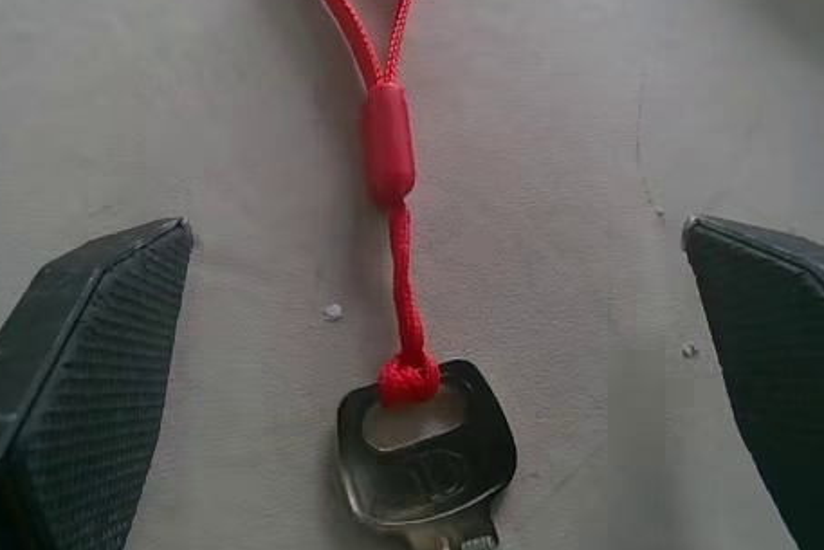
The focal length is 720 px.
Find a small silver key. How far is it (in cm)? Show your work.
Location: (426, 493)
Edges: (347, 499), (493, 499)
Span in pixels = 493 - 347 = 146 px
Actual span ~ 2.0 cm
Depth = focal length * actual span / span in pixels = 720 * 2.0 / 146 = 9.9 cm
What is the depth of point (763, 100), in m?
0.125
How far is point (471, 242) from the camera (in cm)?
11.1
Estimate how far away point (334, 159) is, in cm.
11.3
